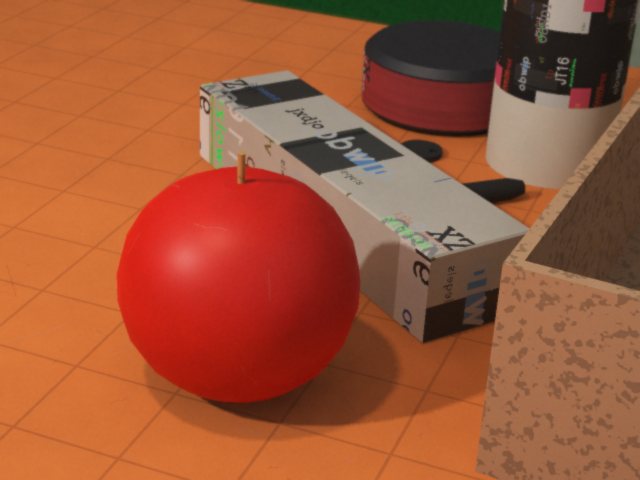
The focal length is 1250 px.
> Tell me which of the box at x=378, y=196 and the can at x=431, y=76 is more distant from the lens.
The can
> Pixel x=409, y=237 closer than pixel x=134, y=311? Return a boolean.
False
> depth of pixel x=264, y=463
Approximately 391 mm
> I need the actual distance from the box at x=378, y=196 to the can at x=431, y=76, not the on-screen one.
Approximately 148 mm
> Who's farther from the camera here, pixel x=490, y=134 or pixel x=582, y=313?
Pixel x=490, y=134
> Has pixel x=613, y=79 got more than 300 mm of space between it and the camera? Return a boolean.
True
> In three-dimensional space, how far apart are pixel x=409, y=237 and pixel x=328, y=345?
Approximately 71 mm
